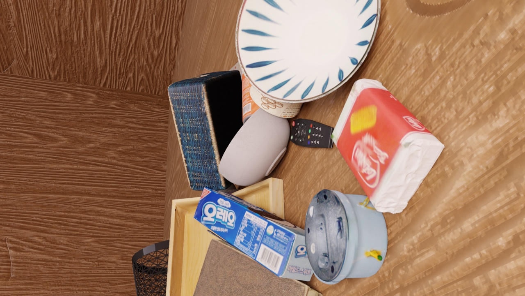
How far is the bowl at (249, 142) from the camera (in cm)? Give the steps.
Edges: (277, 117), (233, 183)
Real span ~ 12.5 cm
Span in the image = sqrt((277 - 233)**2 + (183 - 117)**2) = 79 px
Focal length ~ 380 px
Depth = focal length * real span / span in the image = 380 * 12.5 / 79 = 60.1 cm
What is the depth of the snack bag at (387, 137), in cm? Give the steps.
Edges: (342, 109), (419, 187)
Real span ~ 10.1 cm
Span in the image = sqrt((419 - 342)**2 + (187 - 109)**2) = 110 px
Depth = focal length * real span / span in the image = 380 * 10.1 / 110 = 34.9 cm
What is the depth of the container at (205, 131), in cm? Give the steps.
Edges: (202, 75), (223, 189)
Real span ~ 20.6 cm
Span in the image = sqrt((223 - 202)**2 + (189 - 75)**2) = 116 px
Depth = focal length * real span / span in the image = 380 * 20.6 / 116 = 67.5 cm
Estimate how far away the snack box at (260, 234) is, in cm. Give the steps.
Edges: (195, 210), (312, 272)
Real span ~ 18.7 cm
Span in the image = sqrt((312 - 195)**2 + (272 - 210)**2) = 132 px
Depth = focal length * real span / span in the image = 380 * 18.7 / 132 = 53.8 cm
